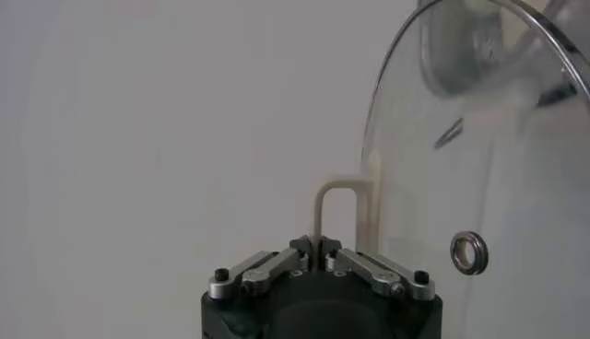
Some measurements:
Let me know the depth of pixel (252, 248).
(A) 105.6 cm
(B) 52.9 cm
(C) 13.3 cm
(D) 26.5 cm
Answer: (B)
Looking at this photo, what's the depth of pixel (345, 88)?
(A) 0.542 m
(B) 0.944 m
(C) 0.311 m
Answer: (A)
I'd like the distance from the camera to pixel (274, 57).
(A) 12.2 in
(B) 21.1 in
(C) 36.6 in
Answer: (B)
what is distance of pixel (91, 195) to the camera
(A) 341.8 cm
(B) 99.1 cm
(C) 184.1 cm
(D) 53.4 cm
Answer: (D)
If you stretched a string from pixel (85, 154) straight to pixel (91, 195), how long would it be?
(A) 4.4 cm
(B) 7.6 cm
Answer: (B)
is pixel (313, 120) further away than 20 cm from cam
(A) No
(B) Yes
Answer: (B)
